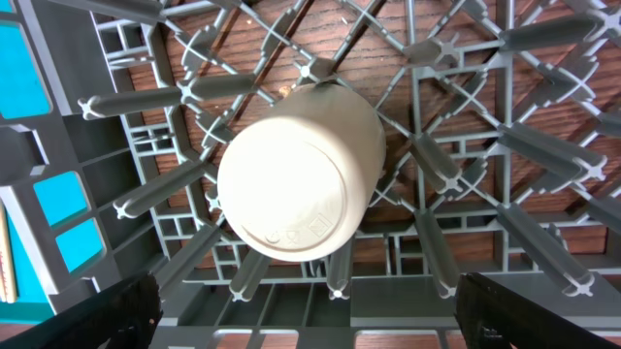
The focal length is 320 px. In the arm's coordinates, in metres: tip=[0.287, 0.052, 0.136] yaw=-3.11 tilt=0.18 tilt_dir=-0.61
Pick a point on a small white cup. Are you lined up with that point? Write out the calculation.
Small white cup: at (291, 184)
Spot straight below the gripper: (315, 250)
Offset right in the picture ~ -0.008 m
Offset up in the picture ~ 0.024 m
Picture right, in the arm's axes = (cos(yaw), sin(yaw)) = (cos(-3.11), sin(-3.11)) = (-1.000, -0.032)
Picture up, in the arm's axes = (-sin(yaw), cos(yaw)) = (0.032, -1.000)
Move = offset right * picture right + offset up * picture up = -0.008 * (-1.000, -0.032) + 0.024 * (0.032, -1.000) = (0.009, -0.024) m
Target = tip + move = (0.287, 0.052) + (0.009, -0.024) = (0.296, 0.028) m
Length of the move = sqrt(0.009**2 + (-0.024)**2) = 0.026 m
Lined up (within 0.02 m)? 0.026 >= 0.02, so no
